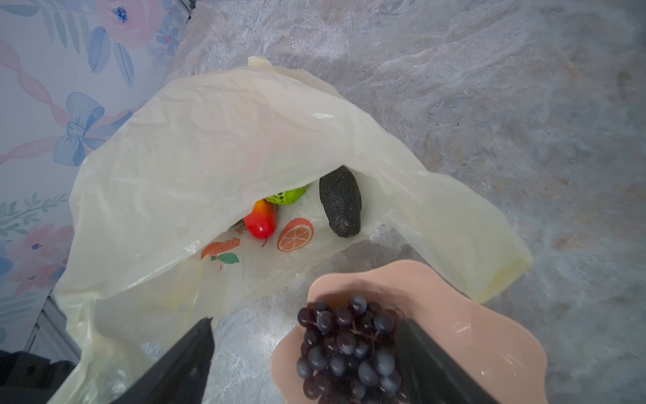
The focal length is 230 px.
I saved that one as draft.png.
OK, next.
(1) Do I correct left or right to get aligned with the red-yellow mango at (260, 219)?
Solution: left
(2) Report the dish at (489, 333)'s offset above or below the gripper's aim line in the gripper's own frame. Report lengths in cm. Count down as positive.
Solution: 10.7
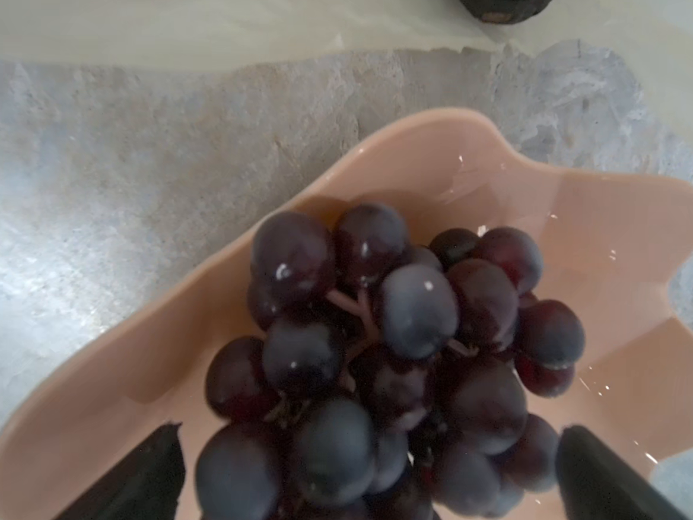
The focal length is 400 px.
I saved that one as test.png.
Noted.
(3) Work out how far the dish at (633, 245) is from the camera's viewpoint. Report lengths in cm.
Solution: 14.3
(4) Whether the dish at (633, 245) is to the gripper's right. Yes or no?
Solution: yes
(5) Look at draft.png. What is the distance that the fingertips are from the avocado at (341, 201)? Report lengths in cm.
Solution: 19.1
